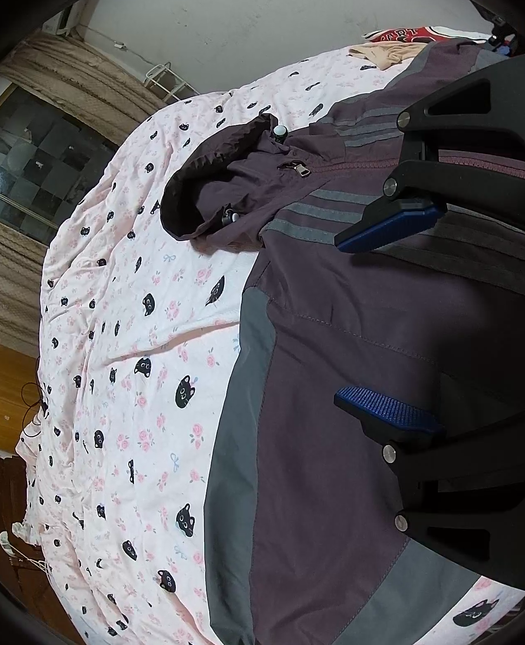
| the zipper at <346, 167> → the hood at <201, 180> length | 18.2 centimetres |
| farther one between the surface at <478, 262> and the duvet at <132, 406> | the duvet at <132, 406> |
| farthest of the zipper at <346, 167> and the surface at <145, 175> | the surface at <145, 175> |
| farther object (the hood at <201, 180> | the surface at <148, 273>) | the surface at <148, 273> |
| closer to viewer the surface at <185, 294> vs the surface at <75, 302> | the surface at <185, 294> |
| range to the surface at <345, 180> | 15.4 centimetres |
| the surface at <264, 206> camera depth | 19.1 centimetres |
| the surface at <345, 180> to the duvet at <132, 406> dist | 33.6 centimetres |
